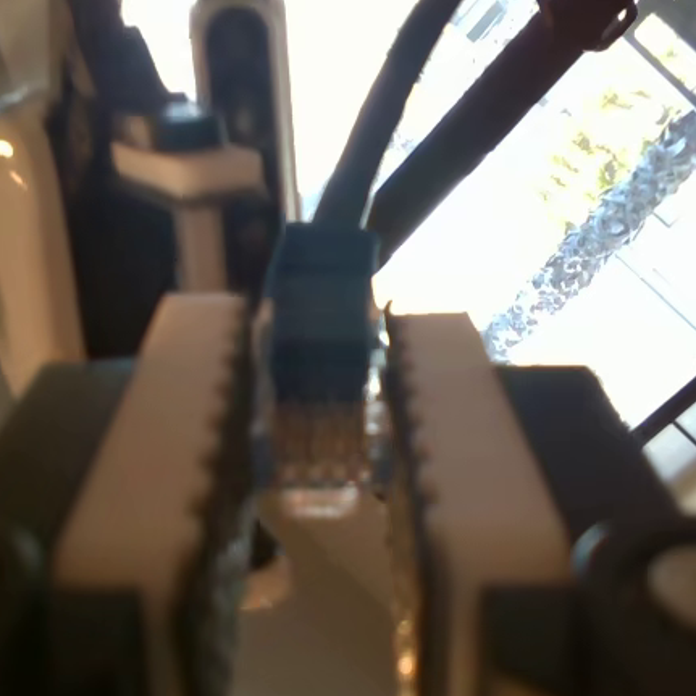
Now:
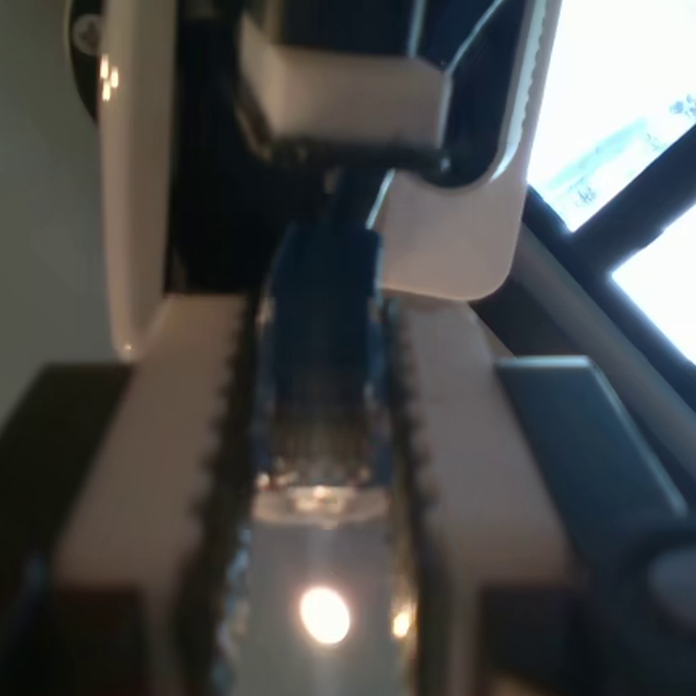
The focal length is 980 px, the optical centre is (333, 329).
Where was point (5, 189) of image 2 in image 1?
out of view
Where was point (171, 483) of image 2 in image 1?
on the gripper
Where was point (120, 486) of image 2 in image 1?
on the gripper
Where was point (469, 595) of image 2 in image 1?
on the gripper
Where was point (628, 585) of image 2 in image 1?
on the gripper
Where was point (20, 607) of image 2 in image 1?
on the gripper
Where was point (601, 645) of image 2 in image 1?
on the gripper
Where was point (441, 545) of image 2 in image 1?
on the gripper
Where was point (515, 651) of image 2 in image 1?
on the gripper
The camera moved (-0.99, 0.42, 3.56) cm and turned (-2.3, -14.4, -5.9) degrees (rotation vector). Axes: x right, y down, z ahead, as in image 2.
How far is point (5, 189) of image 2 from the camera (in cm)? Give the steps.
Match in image 1: out of view, so can't triangulate
Estimated depth ~ 176.4 cm
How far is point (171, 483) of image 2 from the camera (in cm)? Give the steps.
Match in image 1: it moves with the camera, so can't triangulate
Estimated depth ~ 8.5 cm
